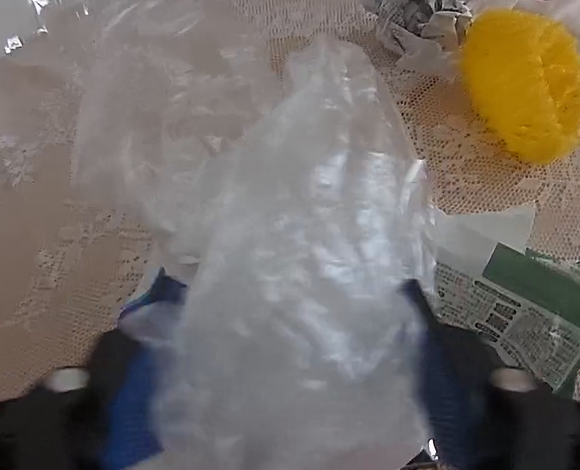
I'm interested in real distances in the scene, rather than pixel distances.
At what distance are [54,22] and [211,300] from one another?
0.35 m

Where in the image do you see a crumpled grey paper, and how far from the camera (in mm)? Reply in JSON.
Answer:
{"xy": [421, 2], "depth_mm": 216}

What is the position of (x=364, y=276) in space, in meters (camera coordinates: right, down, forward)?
(0.017, 0.009, 0.104)

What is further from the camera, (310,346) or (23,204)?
(23,204)

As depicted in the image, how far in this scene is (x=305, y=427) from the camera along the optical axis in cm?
9.3

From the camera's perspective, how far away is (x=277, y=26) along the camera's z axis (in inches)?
11.08

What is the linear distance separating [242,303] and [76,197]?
6.94 inches

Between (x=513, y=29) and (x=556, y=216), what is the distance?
3.60 inches

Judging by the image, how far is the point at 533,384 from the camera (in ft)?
0.24

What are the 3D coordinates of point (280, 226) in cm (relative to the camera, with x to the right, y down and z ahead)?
(-0.2, -0.2, 10.5)

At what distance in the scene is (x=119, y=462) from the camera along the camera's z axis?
0.07 m

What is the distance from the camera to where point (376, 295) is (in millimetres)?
102

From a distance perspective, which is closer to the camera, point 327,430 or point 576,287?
point 327,430

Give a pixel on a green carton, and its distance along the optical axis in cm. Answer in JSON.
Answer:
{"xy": [531, 316], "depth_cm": 14.2}

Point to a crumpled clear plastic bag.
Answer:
(304, 278)

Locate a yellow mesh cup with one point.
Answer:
(524, 89)

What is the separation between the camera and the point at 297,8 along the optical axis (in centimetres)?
28.8

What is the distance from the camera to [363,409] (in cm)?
9.4

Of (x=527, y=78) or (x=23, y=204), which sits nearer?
(x=527, y=78)

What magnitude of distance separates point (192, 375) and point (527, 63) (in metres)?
0.18

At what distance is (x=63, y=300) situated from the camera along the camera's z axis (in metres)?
0.21
